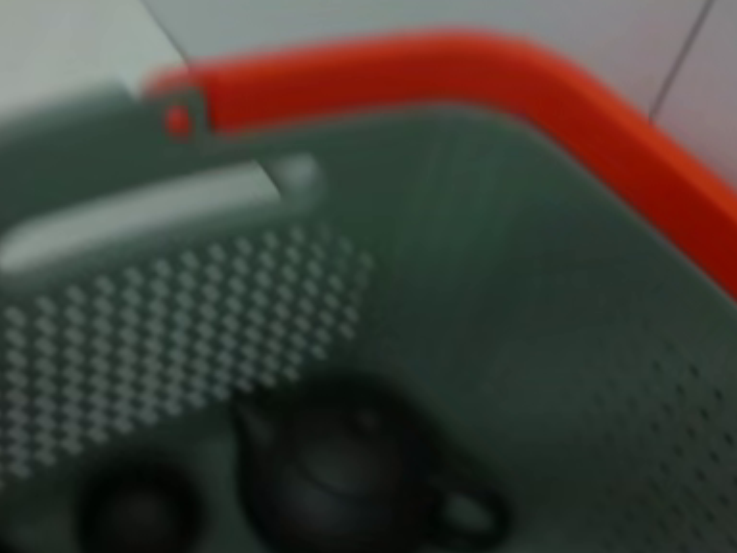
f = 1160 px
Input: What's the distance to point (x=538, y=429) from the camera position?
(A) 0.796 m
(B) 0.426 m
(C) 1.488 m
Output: B
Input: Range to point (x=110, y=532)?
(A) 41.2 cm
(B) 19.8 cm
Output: A
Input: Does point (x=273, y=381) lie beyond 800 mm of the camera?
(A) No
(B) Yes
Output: A
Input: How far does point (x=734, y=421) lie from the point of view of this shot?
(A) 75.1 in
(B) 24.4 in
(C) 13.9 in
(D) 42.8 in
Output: C
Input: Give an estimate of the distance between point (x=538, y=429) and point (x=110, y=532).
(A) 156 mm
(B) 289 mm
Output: A
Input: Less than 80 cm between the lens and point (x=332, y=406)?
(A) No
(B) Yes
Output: B
